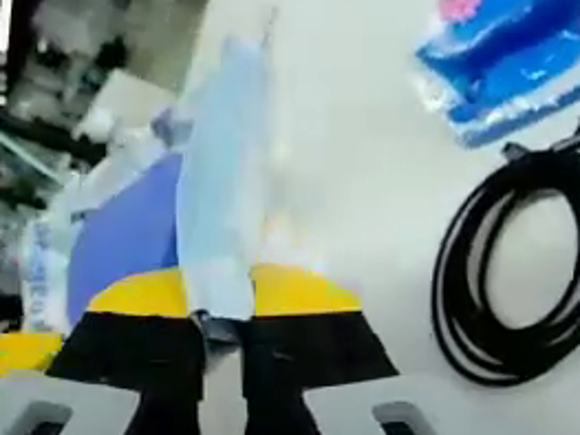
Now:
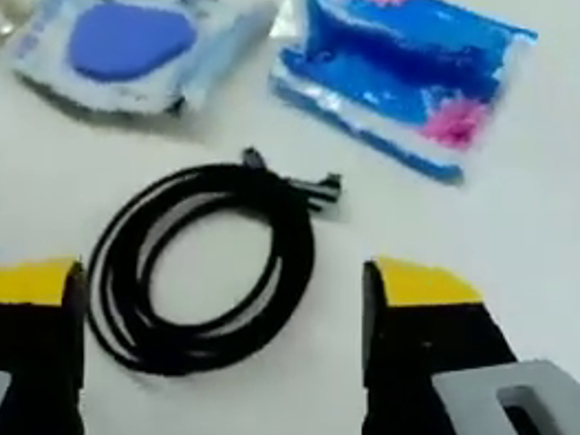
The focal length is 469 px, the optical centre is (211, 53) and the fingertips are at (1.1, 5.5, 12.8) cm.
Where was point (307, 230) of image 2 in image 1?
out of view
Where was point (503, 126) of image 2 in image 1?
out of view
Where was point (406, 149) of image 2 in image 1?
out of view
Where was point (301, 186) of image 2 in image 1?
[563, 146]
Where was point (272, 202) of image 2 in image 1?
[550, 173]
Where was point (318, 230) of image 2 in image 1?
out of view
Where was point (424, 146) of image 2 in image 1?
out of view
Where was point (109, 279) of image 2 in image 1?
[453, 319]
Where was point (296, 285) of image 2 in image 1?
out of view
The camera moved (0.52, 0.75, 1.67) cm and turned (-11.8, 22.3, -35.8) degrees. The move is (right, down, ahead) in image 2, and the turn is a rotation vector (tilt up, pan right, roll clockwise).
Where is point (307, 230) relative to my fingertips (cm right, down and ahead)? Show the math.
In image 1: out of view, so can't triangulate
Depth by eye ~ 18.2 cm
Right of the camera ~ 4.0 cm
Down from the camera ~ 7.4 cm
Offset = (right, down, depth) - fingertips = (4.0, 7.4, 18.2) - (1.1, 5.5, 12.8) = (2.9, 1.9, 5.4) cm
Between the fingers? no
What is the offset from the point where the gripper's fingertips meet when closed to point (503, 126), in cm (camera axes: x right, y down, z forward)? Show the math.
In image 1: out of view, so can't triangulate
Depth by eye ~ 19.8 cm
Right of the camera ~ 14.5 cm
Down from the camera ~ 3.6 cm
Offset = (right, down, depth) - fingertips = (14.5, 3.6, 19.8) - (1.1, 5.5, 12.8) = (13.4, -1.9, 7.0) cm
Between the fingers? no
